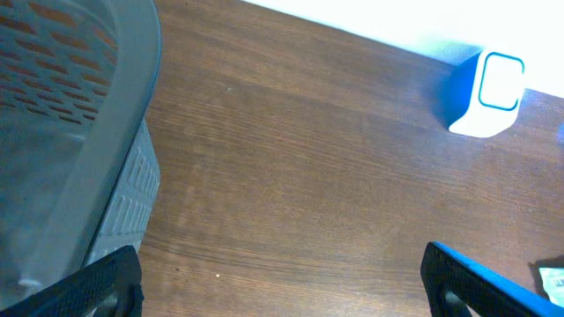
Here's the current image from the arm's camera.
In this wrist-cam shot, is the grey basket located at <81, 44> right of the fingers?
no
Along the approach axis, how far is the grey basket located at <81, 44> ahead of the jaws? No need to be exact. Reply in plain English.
The approach depth from the fingertips to the grey basket located at <81, 44> is about 0.15m.
